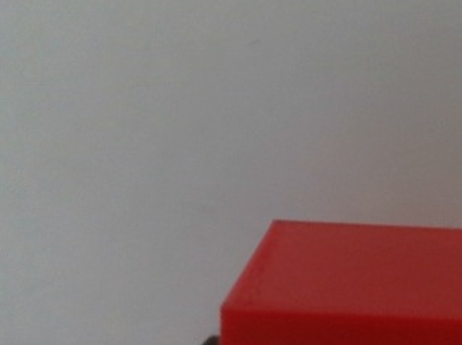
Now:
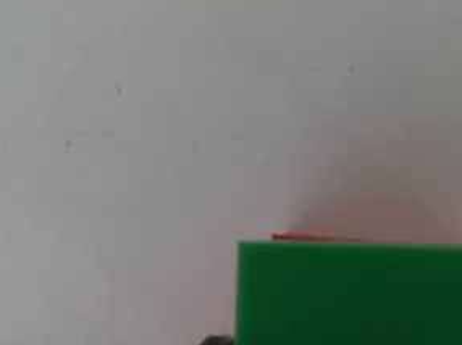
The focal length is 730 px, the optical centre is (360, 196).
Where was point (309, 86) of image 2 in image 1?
[204, 69]
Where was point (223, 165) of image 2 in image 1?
[109, 162]
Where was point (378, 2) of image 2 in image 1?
out of view
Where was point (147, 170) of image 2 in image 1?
[26, 164]
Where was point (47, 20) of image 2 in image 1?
out of view
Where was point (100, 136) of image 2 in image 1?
out of view
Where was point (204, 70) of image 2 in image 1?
[78, 49]
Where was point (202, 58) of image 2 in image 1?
[75, 35]
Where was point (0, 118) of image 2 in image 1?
out of view
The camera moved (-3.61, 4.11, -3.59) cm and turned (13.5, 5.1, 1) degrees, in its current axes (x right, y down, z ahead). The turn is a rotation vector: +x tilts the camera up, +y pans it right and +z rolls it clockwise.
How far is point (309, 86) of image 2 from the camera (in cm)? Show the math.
In image 1: (204, 69)
Lens distortion: small
Corrected for the turn = (204, 69) rotated by (-13.5, -5.1, -1) degrees = (136, 245)
Shift in x = 136 - 309 = -173 px
Pixels from centre = 136 - 360 = -224 px
Depth = (focal length × move right - pixels from centre × move ahead) / shift = (730 × (-3.61) - (-224) × (-3.59)) / (-173) = (-2635.3 - 804.16) / (-173) = -3439.46 / (-173) = 19.9 cm
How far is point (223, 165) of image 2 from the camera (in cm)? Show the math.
In image 1: (109, 162)
Lens distortion: small
Corrected for the turn = (109, 162) rotated by (-13.5, -5.1, -1) degrees = (29, 343)
Shift in x = 29 - 223 = -194 px
Pixels from centre = 29 - 360 = -331 px
Depth = (focal length × move right - pixels from centre × move ahead) / shift = (730 × (-3.61) - (-331) × (-3.59)) / (-194) = (-2635.3 - 1188.29) / (-194) = -3823.59 / (-194) = 19.7 cm
